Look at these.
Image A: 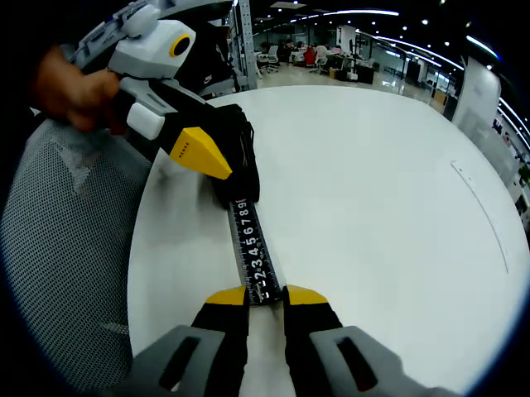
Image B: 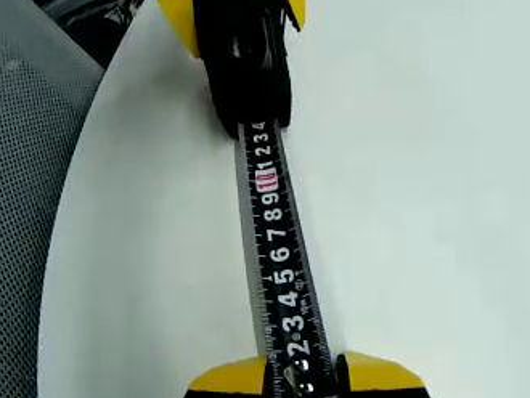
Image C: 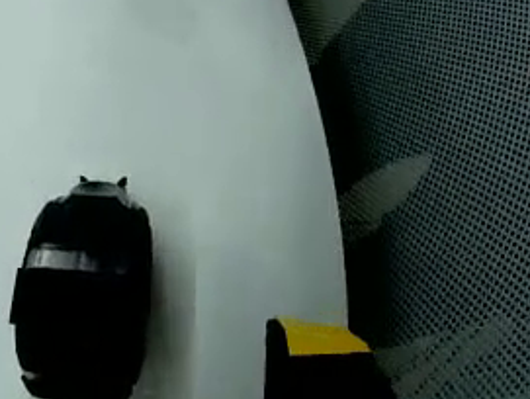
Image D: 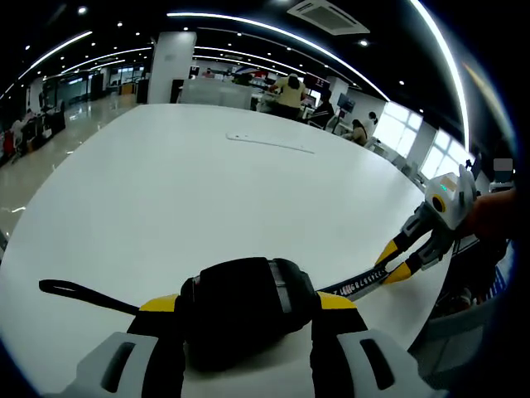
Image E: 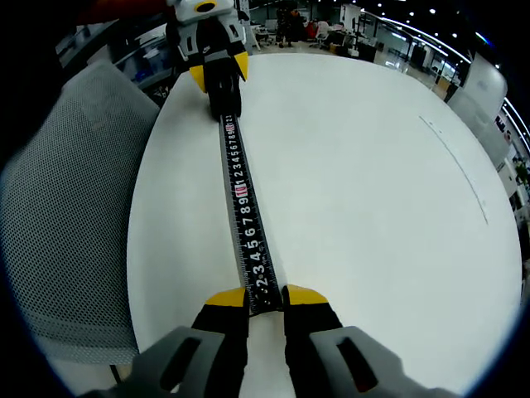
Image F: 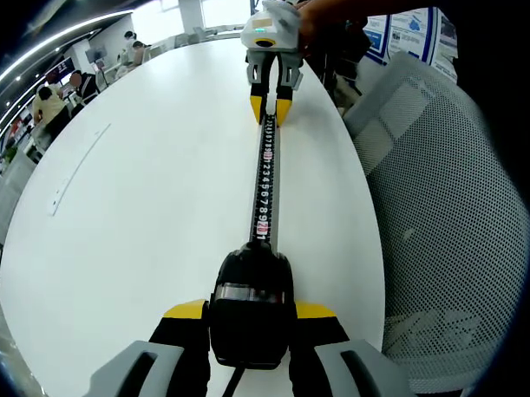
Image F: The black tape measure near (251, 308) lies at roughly 2.9 inches from the camera.
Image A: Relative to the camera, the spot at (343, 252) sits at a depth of 5.5 inches.
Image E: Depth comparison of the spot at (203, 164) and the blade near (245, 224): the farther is the spot at (203, 164).
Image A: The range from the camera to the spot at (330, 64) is 125.1 inches.
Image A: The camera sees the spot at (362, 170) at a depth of 7.9 inches.
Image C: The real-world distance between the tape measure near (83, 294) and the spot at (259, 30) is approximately 9.3 inches.
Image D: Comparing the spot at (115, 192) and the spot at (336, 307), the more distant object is the spot at (115, 192).
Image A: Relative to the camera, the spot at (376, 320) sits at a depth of 3.8 inches.
